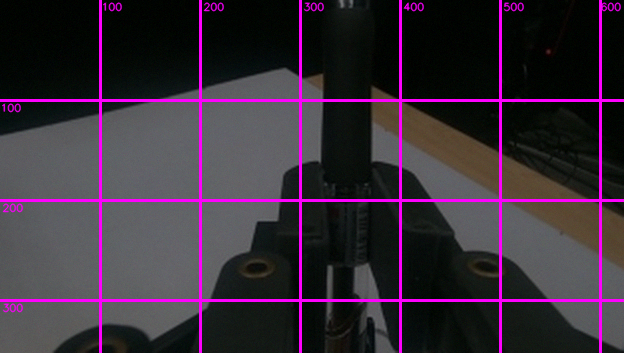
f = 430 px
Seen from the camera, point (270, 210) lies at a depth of 36.3cm.
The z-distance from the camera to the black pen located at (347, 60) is 10.2cm.
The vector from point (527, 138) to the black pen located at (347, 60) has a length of 203.2cm.
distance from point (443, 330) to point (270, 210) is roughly 29.3cm
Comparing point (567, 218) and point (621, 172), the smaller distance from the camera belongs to point (567, 218).
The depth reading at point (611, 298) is 30.8cm.
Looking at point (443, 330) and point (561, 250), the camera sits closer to point (443, 330).
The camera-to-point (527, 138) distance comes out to 190.6cm.
